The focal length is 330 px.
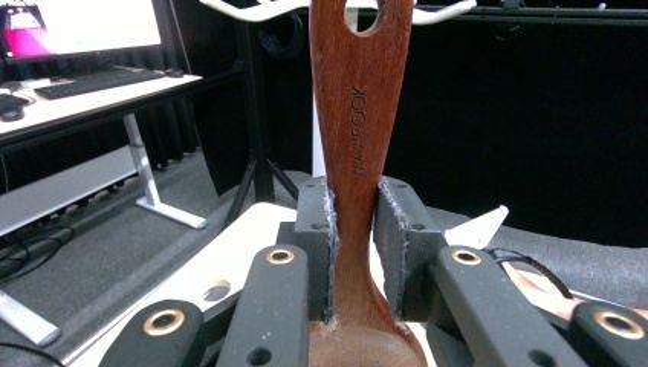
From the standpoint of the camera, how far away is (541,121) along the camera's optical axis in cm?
114.7

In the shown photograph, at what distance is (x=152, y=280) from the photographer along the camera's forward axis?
4.882 ft

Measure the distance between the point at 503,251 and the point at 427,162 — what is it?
3.213 feet

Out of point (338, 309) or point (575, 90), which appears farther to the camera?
point (575, 90)

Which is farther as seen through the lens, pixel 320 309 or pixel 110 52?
pixel 110 52

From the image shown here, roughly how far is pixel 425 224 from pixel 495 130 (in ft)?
4.292

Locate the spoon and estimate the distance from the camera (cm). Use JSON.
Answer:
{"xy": [352, 138], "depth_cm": 8.8}

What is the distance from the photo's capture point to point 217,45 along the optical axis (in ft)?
4.918

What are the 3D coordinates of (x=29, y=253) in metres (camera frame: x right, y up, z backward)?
(-1.456, -0.342, -1.627)

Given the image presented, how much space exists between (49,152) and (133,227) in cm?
53.1

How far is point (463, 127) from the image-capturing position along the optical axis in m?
1.254

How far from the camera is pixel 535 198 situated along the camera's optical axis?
1279 millimetres

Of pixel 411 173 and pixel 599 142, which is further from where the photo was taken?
pixel 411 173

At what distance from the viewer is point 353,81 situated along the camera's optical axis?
0.268 feet

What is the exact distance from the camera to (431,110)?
127.0 centimetres

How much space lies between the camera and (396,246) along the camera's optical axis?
80mm

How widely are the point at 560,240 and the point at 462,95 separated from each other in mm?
985

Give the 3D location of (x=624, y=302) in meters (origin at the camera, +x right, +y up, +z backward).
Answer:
(1.184, -0.466, -1.301)
